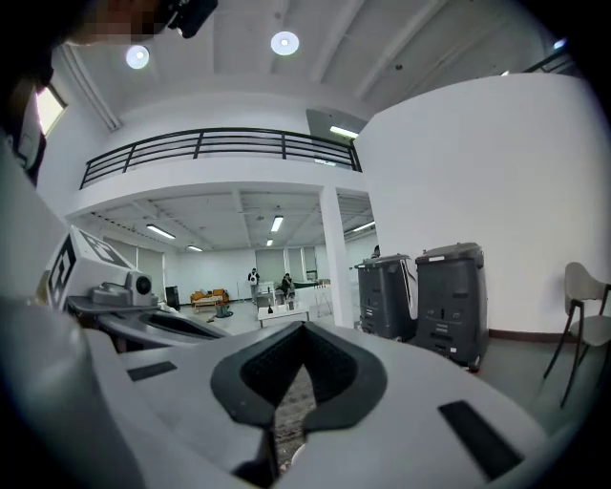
Say how far the surface at (216, 133) is from the surface at (425, 347). (Unit: feet)
Answer: 12.8 ft
depth from camera for the surface at (307, 139)
(Unit: feet)
Answer: 7.9 ft
camera distance: the surface at (311, 263) less than the surface at (425, 347)?
Answer: No
What's the z-distance of the surface at (216, 133) from the camera? (Unit: feet)
Answer: 6.0 ft
Between the surface at (311, 263) and the surface at (307, 139), what's the distance? (Unit: feet)
Answer: 14.5 ft
Range to the surface at (368, 180)? (Unit: feet)
Answer: 7.8 ft
In this picture, how far from the camera is the surface at (387, 125)? (Unit: feet)
Answer: 5.7 ft
